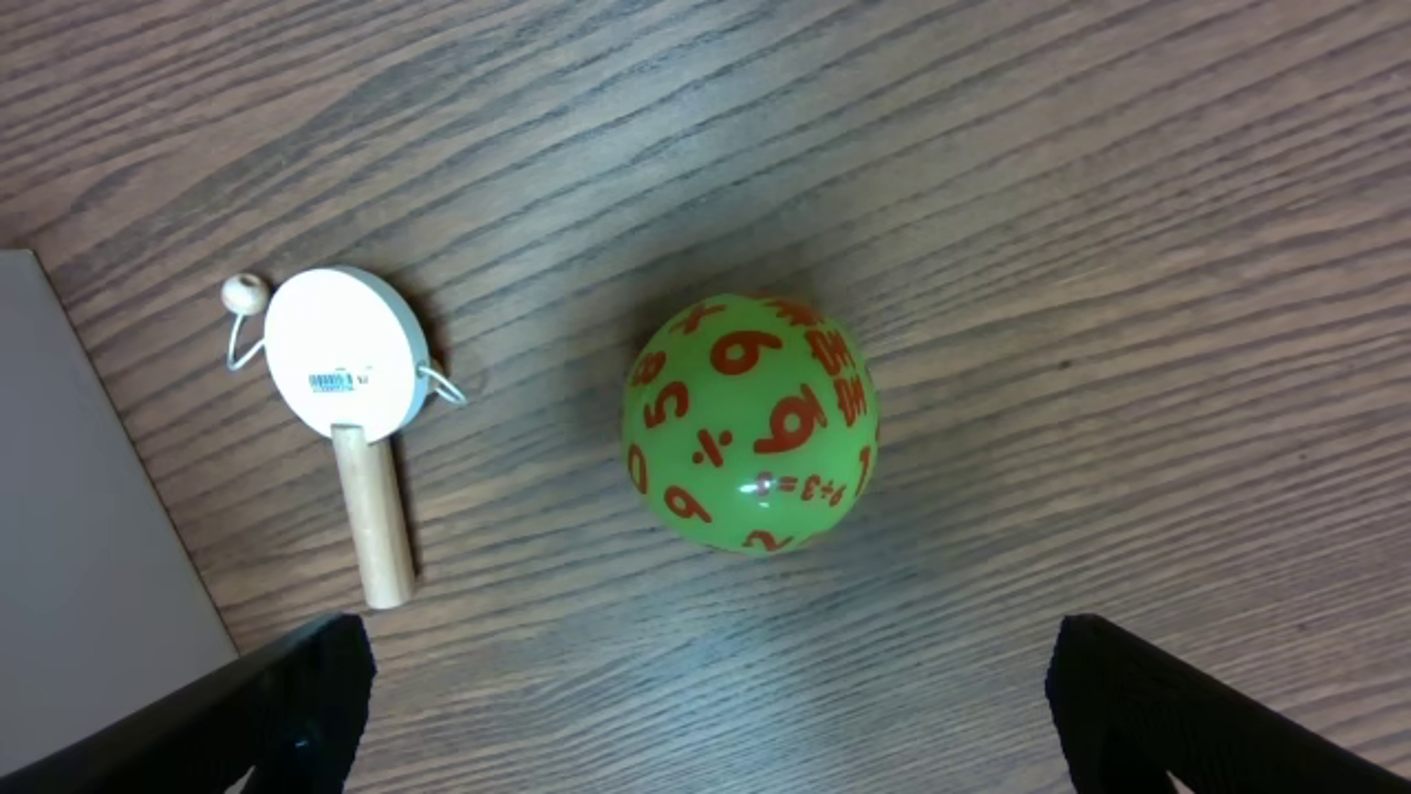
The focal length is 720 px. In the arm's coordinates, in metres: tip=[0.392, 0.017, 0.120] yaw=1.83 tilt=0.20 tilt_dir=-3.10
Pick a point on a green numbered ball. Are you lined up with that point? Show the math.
Green numbered ball: pixel (752, 398)
Going straight down, the gripper lands at: (687, 485)
Error right in the picture ≈ 0.013 m
Error up in the picture ≈ 0.019 m
Picture right, in the arm's axes = (cos(yaw), sin(yaw)) = (cos(1.83), sin(1.83)) = (-0.256, 0.967)
Picture up, in the arm's axes = (-sin(yaw), cos(yaw)) = (-0.967, -0.256)
Move = error right * picture right + error up * picture up = 0.013 * (-0.256, 0.967) + 0.019 * (-0.967, -0.256) = (-0.022, 0.008) m
New position = tip + move = (0.392, 0.017) + (-0.022, 0.008) = (0.370, 0.025) m
Distance to move = sqrt((-0.022)^2 + 0.008^2) = 0.023 m
Lined up (within 0.02 m)? 0.023 >= 0.02, so no
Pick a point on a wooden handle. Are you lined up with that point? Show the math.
Wooden handle: pixel (364, 459)
Going straight down, the gripper lands at: (687, 485)
Error right in the picture ≈ -0.092 m
Error up in the picture ≈ -0.012 m (measured parallel to the ground, though from here the point appears above the landing spot)
Picture right, in the arm's axes = (cos(yaw), sin(yaw)) = (cos(1.83), sin(1.83)) = (-0.256, 0.967)
Picture up, in the arm's axes = (-sin(yaw), cos(yaw)) = (-0.967, -0.256)
Move = error right * picture right + error up * picture up = -0.092 * (-0.256, 0.967) + (-0.012) * (-0.967, -0.256) = (0.035, -0.086) m
New position = tip + move = (0.392, 0.017) + (0.035, -0.086) = (0.427, -0.069) m
Distance to move = sqrt(0.035^2 + (-0.086)^2) = 0.093 m
Lined up (within 0.02 m)? 0.093 >= 0.02, so no
